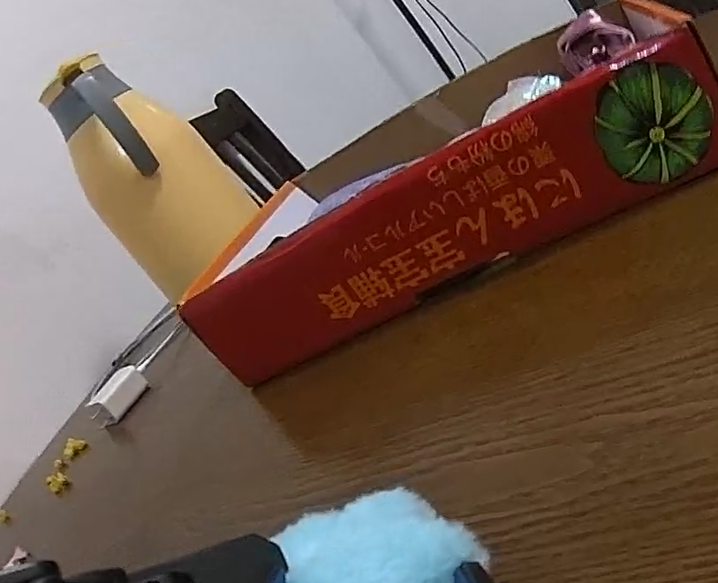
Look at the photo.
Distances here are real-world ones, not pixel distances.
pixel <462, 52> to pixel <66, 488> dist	174.3 cm
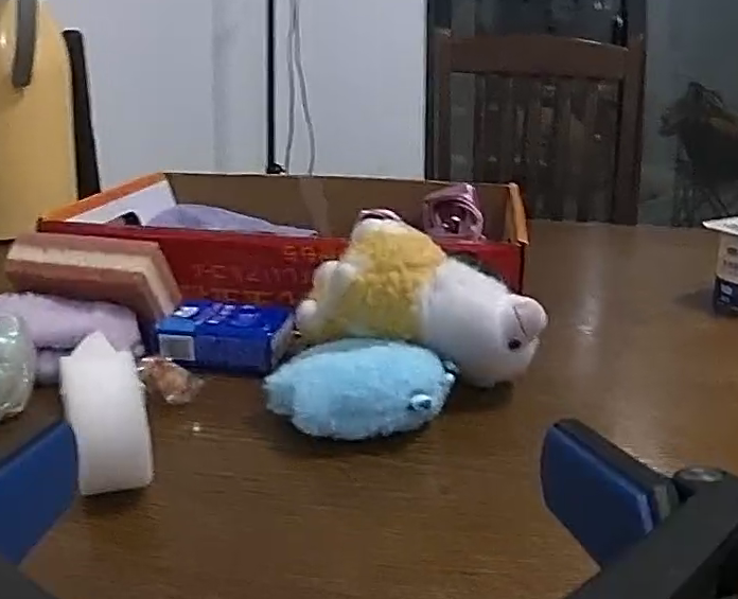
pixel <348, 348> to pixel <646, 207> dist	209.1 cm
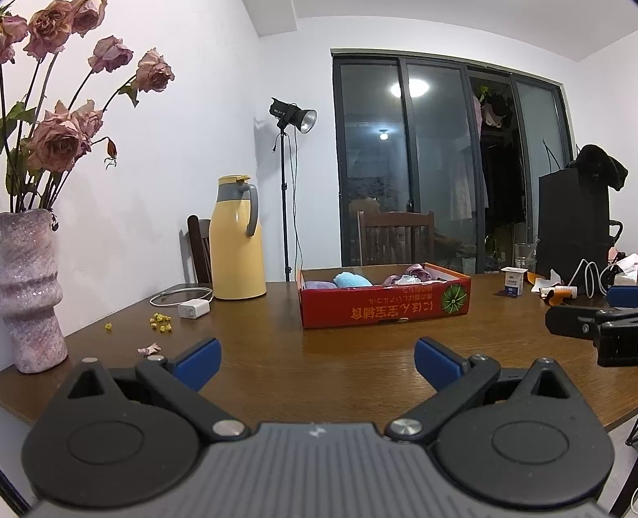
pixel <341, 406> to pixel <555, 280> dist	74.3 cm
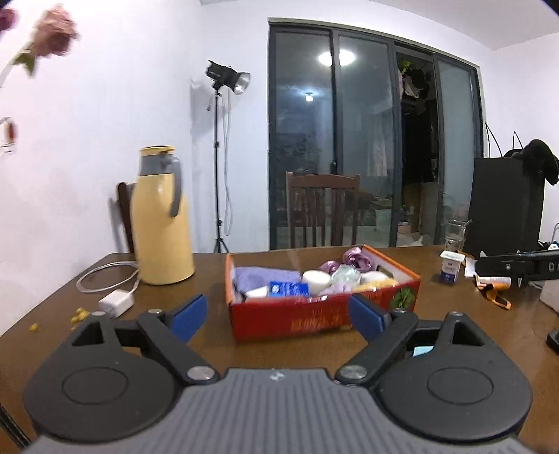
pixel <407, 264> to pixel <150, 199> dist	67.4 cm
